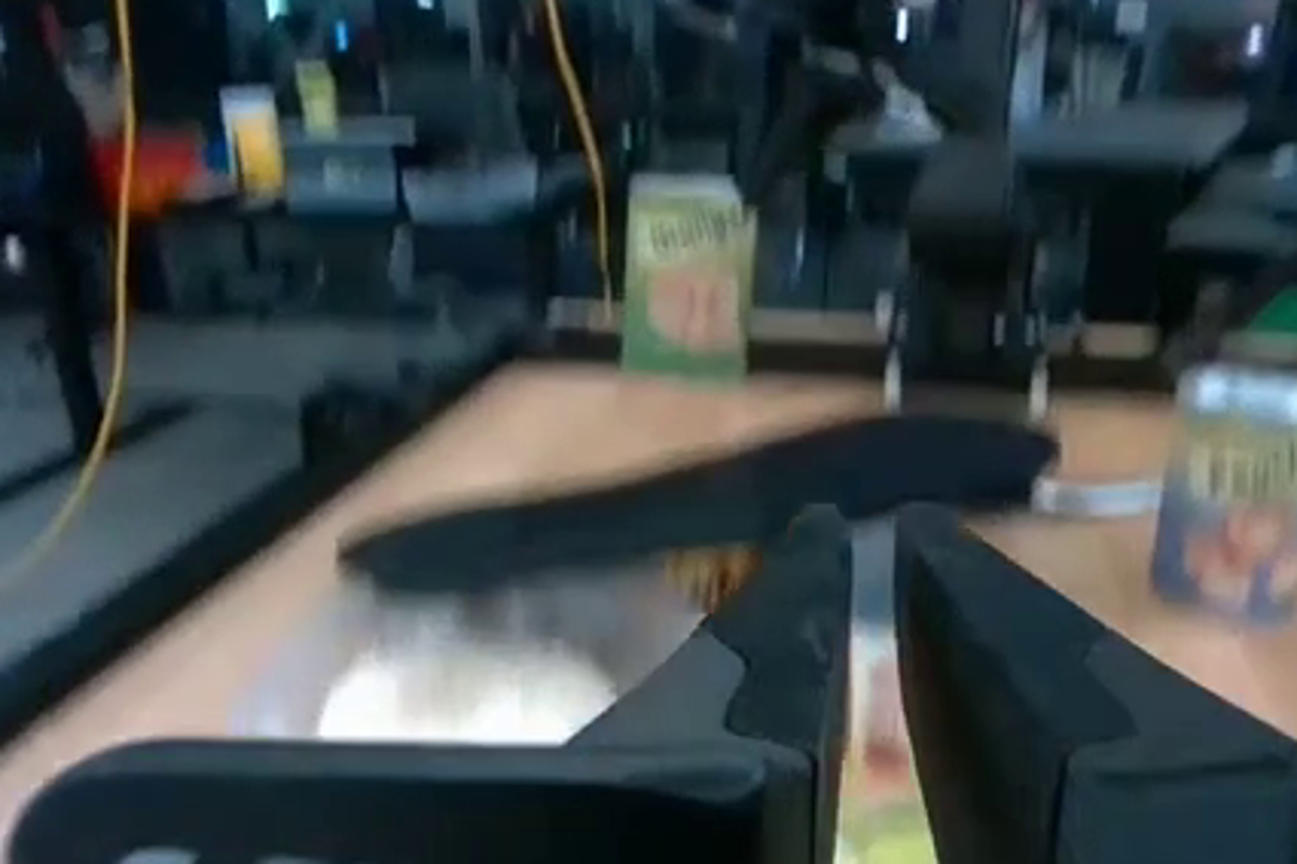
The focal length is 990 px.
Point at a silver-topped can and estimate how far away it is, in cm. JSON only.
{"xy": [1255, 413], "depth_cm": 43.1}
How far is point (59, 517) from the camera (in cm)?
236.7
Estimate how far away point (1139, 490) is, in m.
0.572
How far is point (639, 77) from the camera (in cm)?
350.0
